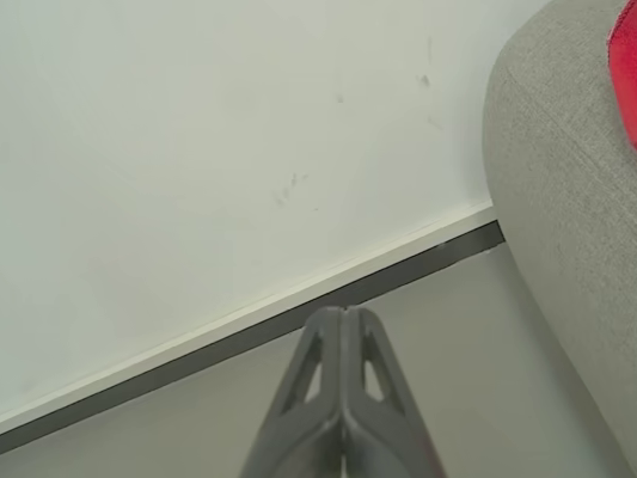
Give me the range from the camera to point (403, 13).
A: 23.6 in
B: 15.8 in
A
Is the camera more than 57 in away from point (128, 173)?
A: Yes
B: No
B
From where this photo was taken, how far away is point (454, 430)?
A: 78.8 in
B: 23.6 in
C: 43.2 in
B
